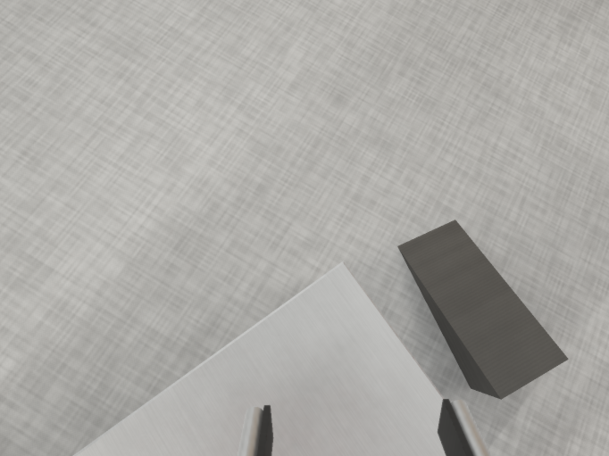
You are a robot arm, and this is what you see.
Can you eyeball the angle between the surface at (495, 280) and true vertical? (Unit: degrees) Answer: ~72 degrees.
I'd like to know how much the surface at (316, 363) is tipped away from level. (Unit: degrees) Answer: ~0 degrees.
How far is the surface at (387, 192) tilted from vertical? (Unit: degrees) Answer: ~90 degrees.
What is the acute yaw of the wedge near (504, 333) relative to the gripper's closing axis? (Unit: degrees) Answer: ~66 degrees.
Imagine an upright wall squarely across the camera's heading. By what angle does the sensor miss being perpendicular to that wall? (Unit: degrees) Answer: ~15 degrees.
